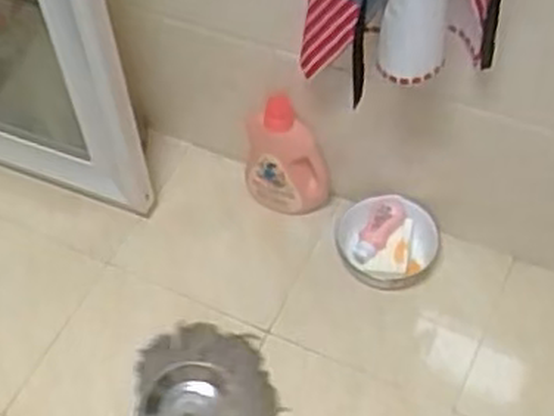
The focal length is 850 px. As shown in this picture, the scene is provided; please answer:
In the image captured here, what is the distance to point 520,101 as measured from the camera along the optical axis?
3.947 feet

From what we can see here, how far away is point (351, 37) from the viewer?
1.136 m

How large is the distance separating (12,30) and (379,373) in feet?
2.737

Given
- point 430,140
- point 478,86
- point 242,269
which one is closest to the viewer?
point 478,86

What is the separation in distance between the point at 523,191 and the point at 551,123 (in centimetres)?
15.2

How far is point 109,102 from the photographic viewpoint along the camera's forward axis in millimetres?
1361

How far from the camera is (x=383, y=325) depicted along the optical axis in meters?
1.383

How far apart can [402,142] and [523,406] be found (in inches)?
17.44

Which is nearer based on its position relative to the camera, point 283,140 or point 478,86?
point 478,86

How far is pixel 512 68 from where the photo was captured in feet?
3.871

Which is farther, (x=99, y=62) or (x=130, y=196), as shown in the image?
(x=130, y=196)

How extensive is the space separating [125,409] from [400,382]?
42.8 cm

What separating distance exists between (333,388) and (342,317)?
0.402 ft

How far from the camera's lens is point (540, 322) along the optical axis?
1.362m

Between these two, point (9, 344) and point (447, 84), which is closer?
point (447, 84)

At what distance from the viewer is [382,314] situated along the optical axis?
4.568 feet

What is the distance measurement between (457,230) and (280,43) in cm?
43.5

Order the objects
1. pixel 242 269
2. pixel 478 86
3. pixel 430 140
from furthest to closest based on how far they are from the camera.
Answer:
pixel 242 269 → pixel 430 140 → pixel 478 86

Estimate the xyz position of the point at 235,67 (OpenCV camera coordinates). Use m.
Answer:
(-0.073, -0.241, 1.459)

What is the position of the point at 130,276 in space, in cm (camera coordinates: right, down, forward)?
(-25.7, 12.0, 147.2)

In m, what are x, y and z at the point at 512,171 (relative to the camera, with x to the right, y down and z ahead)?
(0.354, -0.054, 1.310)

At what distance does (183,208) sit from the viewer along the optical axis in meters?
1.575

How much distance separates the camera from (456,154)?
1.339 meters
